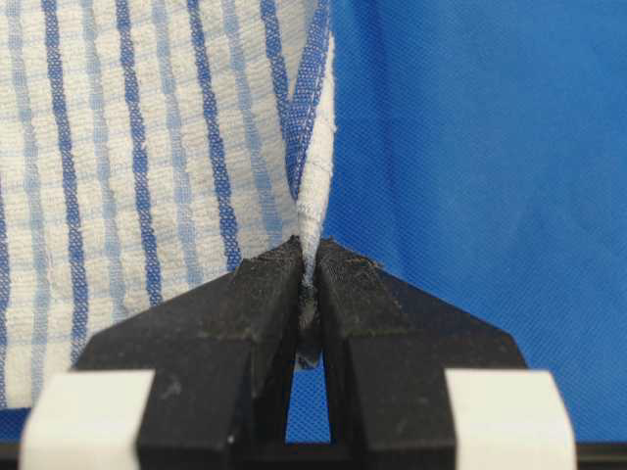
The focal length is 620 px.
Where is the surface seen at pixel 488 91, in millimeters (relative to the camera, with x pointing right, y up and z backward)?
(66, 50, -221)

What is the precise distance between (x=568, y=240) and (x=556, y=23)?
3.23 inches

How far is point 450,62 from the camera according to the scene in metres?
0.222

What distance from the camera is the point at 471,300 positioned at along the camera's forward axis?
20.4 centimetres

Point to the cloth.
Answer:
[147, 137]

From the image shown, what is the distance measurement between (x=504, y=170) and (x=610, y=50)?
0.065 m

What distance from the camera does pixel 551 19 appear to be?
229 millimetres

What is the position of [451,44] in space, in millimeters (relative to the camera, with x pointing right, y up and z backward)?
(54, 67, -224)

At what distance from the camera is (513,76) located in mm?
223

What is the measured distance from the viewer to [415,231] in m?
0.208

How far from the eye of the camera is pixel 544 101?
0.221 m

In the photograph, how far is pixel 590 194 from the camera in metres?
0.214

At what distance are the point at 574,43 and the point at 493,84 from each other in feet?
0.119

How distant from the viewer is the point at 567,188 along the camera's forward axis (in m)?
0.214
